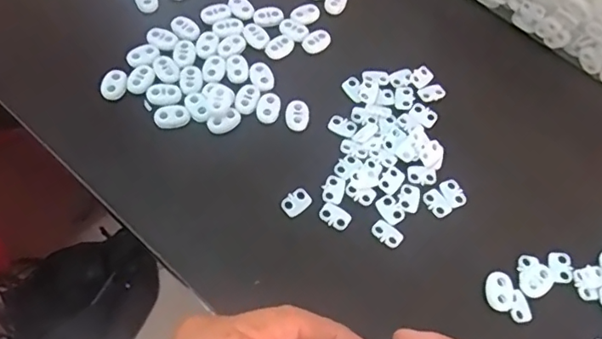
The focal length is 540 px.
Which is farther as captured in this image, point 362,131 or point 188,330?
point 362,131

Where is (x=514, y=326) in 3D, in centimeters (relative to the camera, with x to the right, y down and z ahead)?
(12.2, 9.0, 31.0)

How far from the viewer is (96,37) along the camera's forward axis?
1.975ft

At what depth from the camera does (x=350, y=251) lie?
0.322m

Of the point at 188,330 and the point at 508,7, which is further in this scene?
the point at 508,7

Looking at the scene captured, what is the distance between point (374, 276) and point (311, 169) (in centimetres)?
7.6

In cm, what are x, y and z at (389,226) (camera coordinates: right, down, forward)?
(5.4, 3.5, 33.1)

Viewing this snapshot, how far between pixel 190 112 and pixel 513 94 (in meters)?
0.231

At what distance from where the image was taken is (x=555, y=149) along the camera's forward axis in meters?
0.372

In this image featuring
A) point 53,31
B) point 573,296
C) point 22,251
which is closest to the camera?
point 573,296

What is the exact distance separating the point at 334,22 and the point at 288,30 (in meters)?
0.039

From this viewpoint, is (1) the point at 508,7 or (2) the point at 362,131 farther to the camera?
(1) the point at 508,7

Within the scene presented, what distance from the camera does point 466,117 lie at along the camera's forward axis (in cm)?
37.8

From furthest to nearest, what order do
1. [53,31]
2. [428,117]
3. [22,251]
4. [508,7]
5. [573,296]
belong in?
[22,251] > [53,31] > [508,7] > [428,117] > [573,296]

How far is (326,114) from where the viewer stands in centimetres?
36.4

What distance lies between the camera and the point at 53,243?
113.1 centimetres

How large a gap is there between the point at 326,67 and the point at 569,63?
0.190m

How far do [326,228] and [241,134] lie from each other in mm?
84

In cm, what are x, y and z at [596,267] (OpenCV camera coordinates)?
(17.8, 5.9, 32.7)

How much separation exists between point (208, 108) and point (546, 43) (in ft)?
0.856

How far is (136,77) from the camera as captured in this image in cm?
36.1

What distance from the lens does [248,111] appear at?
36.1cm

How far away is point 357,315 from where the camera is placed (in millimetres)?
308
